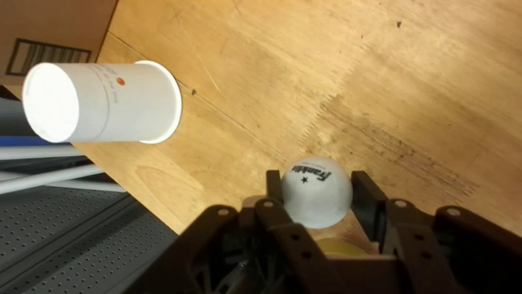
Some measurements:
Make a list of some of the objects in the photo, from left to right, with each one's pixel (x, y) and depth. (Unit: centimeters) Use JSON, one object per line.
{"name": "white metal tube", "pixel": [4, 175], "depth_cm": 78.0}
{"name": "white metal tube", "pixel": [11, 152], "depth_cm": 68.9}
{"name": "white metal tube", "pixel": [16, 184], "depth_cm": 76.0}
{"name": "gray perforated metal panel", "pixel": [29, 218], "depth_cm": 88.6}
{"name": "cardboard box", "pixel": [34, 32], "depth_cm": 26.6}
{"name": "gray perforated metal panel", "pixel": [122, 246], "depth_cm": 100.4}
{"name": "white paper cup", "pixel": [141, 101], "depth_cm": 26.7}
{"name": "yellow round object", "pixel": [335, 246], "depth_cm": 26.6}

